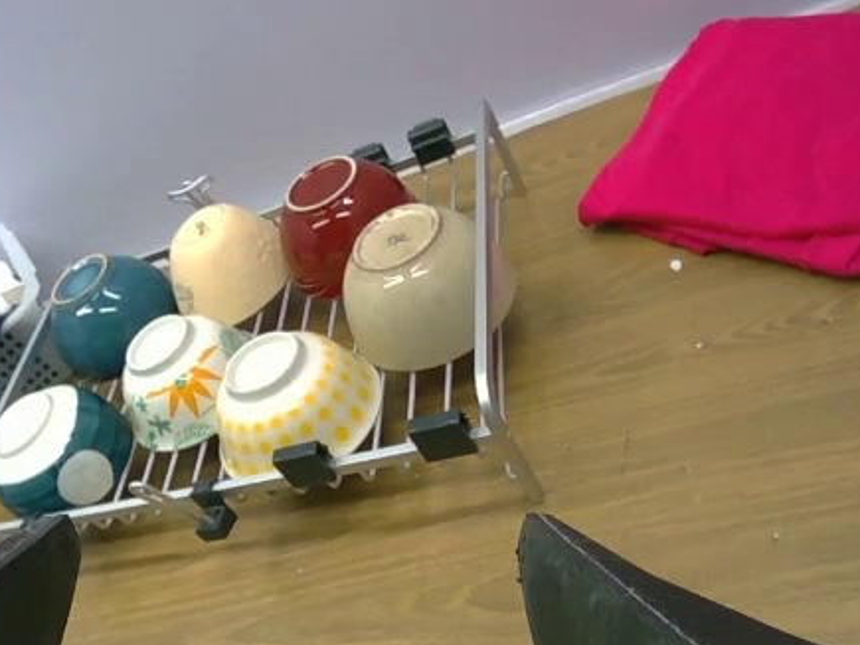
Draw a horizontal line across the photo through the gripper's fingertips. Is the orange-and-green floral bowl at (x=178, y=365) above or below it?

The orange-and-green floral bowl at (x=178, y=365) appears above the gripper's fingertips in the photo.

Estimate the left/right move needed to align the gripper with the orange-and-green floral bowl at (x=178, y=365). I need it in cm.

It comes to 9.6 cm to the left.

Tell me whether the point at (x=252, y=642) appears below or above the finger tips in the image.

The point at (x=252, y=642) appears below the finger tips in the image.

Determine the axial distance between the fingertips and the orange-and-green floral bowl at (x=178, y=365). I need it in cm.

About 31.2 cm along the axis.

